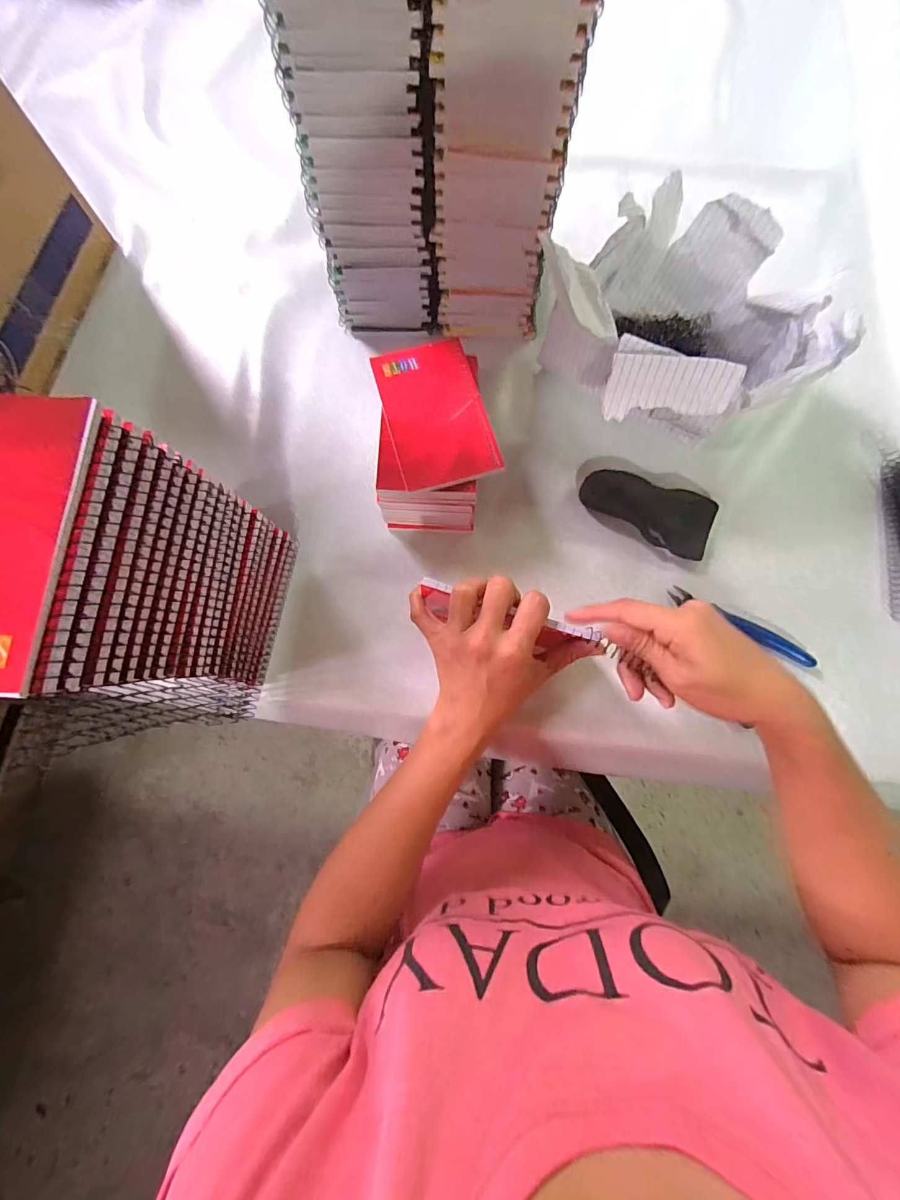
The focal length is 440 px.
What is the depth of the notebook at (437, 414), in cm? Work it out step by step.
Opposite edges: (414, 346), (456, 485)
Actual span ~ 12.0 cm
Span in pixels = sqrt((456 - 414)**2 + (485 - 346)**2) = 145 px
Distance from the camera = focal length * actual span / span in pixels = 440 * 12.0 / 145 = 36.4 cm
